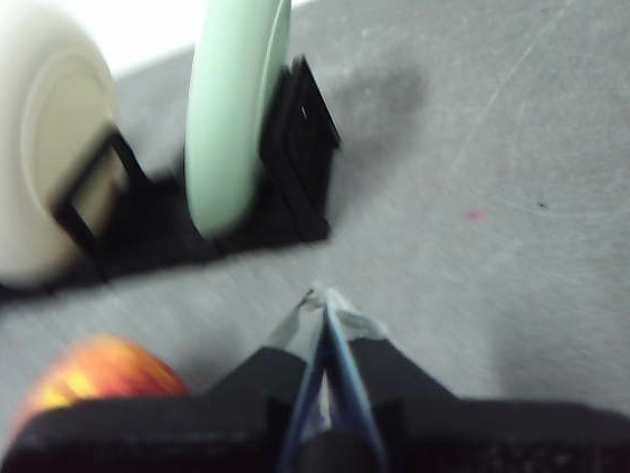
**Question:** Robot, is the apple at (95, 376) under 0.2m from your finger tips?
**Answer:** Yes.

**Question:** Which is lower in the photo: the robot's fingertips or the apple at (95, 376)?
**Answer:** The apple at (95, 376) is lower in the photo.

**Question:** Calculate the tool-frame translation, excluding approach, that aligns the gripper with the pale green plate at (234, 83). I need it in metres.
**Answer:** Shift 0.043m left and 0.039m up.

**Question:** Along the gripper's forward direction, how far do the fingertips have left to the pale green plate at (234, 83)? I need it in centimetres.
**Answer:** Estimated 12.9cm.

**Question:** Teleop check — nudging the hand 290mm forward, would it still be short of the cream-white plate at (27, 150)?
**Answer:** No.

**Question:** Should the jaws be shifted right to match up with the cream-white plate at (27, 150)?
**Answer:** No.

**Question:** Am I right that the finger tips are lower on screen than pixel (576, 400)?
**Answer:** No.

